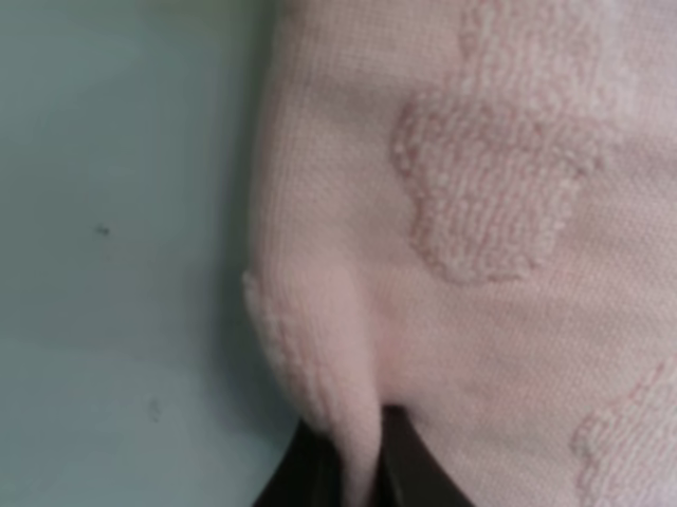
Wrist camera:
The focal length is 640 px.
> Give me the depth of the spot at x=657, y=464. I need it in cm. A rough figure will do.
About 11 centimetres.
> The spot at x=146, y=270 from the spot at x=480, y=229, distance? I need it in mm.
About 55 millimetres.
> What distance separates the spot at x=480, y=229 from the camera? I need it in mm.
About 100 millimetres.
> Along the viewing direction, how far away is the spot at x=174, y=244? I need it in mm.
About 106 millimetres.
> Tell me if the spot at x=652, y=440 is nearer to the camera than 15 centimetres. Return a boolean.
True
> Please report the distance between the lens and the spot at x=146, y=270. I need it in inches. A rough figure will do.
About 4 inches.
